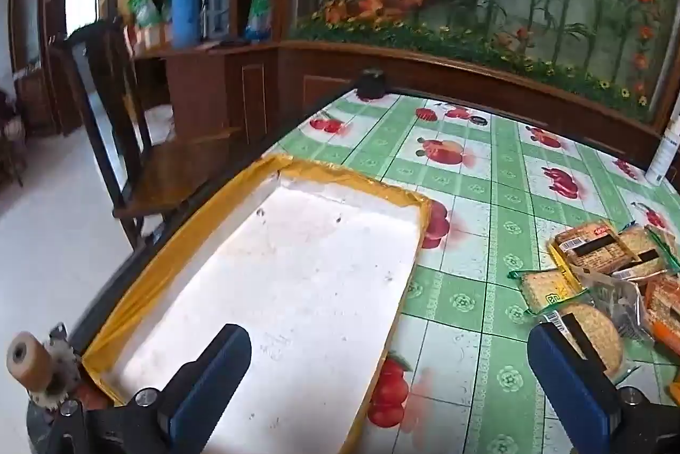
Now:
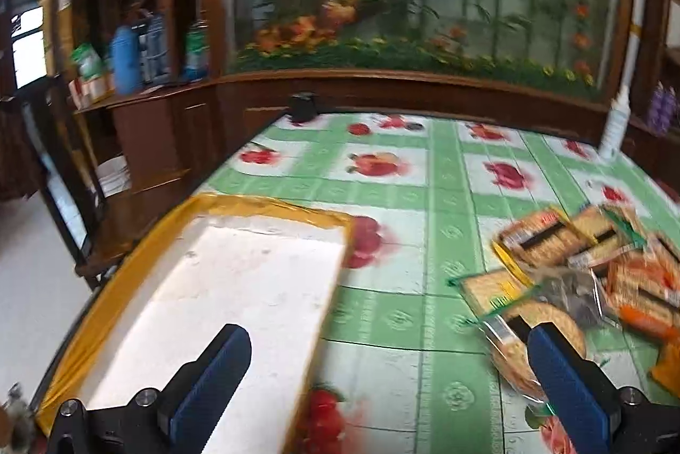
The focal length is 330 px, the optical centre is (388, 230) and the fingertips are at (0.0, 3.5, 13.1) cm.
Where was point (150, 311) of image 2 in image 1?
[215, 264]
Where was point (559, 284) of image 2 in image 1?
[610, 292]
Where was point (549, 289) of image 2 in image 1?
[598, 295]
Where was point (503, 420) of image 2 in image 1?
[544, 406]
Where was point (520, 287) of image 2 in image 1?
[571, 289]
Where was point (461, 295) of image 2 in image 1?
[518, 287]
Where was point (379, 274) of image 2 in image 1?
[446, 257]
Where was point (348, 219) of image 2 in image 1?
[424, 200]
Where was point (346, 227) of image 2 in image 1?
[422, 208]
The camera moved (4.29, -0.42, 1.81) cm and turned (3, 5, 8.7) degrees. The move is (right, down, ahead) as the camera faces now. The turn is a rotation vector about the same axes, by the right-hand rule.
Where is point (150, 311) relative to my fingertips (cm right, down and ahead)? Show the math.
In image 1: (215, 264)
Lens distortion: too large to triangulate
Depth ≈ 24.0 cm
Right of the camera ≈ -22.0 cm
Down from the camera ≈ 7.5 cm
Offset = (right, down, depth) − fingertips = (-22.0, 7.5, 24.0) − (0.0, 3.5, 13.1) = (-22.0, 4.0, 10.9) cm
Between the fingers? no
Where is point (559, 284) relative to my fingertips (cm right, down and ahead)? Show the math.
In image 1: (610, 292)
Lens distortion: too large to triangulate
Depth ≈ 24.0 cm
Right of the camera ≈ 13.9 cm
Down from the camera ≈ 4.5 cm
Offset = (right, down, depth) − fingertips = (13.9, 4.5, 24.0) − (0.0, 3.5, 13.1) = (13.9, 1.0, 10.9) cm
Between the fingers? no
